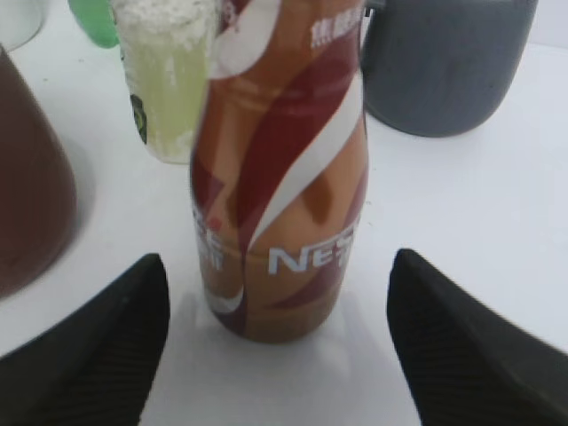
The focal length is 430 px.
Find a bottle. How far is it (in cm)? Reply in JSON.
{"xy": [279, 163], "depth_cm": 10.8}
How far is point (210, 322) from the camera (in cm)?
17.1
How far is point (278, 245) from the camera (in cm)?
12.1
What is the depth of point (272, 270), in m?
0.128
